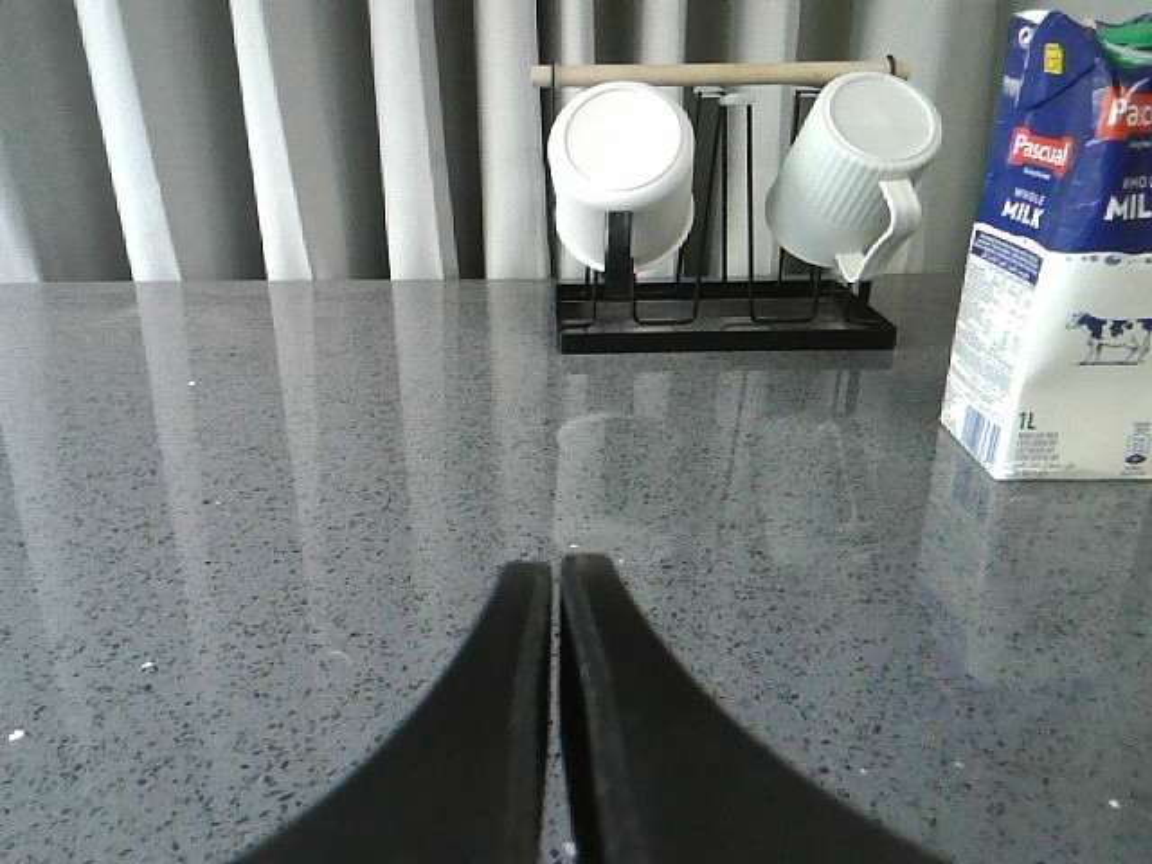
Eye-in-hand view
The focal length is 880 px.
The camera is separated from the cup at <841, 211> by 53.3 centimeters.
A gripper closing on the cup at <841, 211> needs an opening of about 8.4 centimeters.
